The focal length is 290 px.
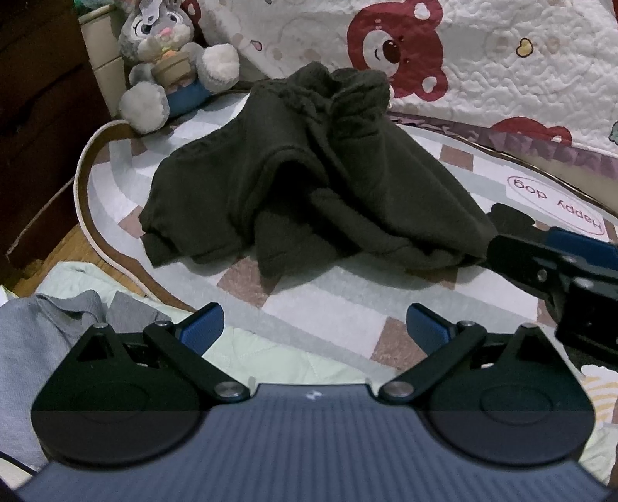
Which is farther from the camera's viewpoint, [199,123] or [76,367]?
[199,123]

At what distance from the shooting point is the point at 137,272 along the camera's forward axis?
1.193 ft

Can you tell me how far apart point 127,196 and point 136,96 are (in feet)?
0.672

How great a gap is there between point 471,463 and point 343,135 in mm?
276

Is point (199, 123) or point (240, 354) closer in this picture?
point (240, 354)

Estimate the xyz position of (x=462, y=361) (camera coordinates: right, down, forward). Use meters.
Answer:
(0.044, 0.034, 0.071)

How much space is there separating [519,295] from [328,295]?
0.261m

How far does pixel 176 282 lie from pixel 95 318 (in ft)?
0.399

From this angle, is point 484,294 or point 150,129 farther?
point 150,129

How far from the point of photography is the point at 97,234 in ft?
1.257

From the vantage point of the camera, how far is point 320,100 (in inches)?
11.39

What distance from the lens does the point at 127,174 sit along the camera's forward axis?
465 mm

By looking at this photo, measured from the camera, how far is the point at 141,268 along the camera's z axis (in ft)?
1.206

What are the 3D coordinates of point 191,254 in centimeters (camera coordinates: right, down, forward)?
(-14.7, 1.5, 34.0)

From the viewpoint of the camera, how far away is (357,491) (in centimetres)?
3.4

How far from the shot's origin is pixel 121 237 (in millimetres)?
396

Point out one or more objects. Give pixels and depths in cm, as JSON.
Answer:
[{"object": "patterned rug", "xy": [328, 309], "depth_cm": 32.7}, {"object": "bear-print quilt", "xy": [483, 57], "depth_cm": 39.9}, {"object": "dark olive fleece garment", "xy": [309, 181], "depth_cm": 29.7}, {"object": "plush rabbit", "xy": [169, 61], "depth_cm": 47.4}]

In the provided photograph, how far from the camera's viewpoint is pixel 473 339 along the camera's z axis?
79 millimetres
